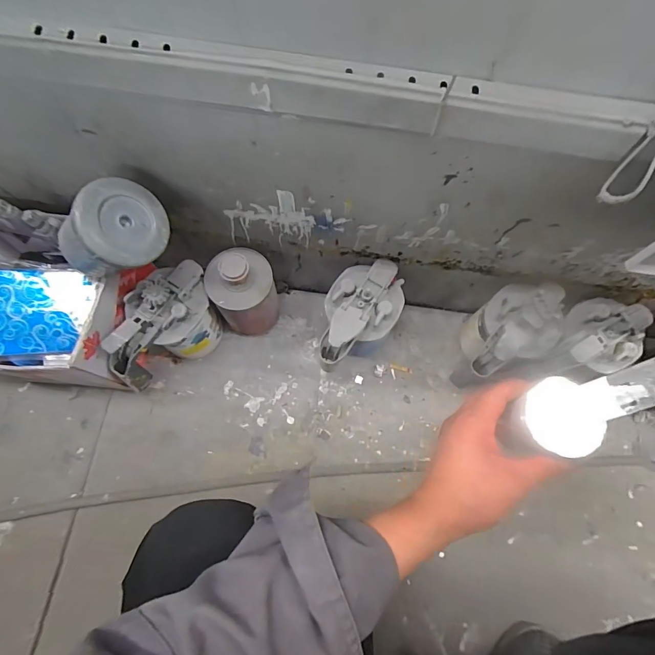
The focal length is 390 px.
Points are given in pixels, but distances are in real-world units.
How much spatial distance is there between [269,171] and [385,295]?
244 mm

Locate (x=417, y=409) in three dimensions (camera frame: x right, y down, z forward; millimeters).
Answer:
(157, 142, 681)

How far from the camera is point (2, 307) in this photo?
22.67 inches

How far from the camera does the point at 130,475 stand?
64.2cm

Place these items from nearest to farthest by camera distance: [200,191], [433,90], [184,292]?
[433,90]
[200,191]
[184,292]

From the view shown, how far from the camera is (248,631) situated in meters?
0.235

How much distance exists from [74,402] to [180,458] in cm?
20.4

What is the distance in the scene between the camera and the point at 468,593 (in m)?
0.603

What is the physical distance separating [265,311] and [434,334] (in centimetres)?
31.5

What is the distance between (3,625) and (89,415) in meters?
0.324

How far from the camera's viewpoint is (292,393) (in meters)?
0.683

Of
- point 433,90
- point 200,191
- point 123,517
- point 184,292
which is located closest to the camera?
point 433,90

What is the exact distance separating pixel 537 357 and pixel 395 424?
24.7cm

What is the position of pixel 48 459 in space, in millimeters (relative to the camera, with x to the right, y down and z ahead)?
(-446, 211, 626)

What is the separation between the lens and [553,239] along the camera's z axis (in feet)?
1.636

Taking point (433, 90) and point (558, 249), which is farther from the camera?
point (558, 249)

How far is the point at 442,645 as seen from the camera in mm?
580

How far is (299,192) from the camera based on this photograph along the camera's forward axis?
18.79 inches

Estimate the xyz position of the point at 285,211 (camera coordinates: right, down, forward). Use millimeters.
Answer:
(-55, -153, 516)

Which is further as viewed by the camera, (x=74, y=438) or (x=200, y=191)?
(x=74, y=438)

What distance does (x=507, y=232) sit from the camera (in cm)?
50.0

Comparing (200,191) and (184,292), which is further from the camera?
(184,292)

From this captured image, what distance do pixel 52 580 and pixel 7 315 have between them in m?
0.418
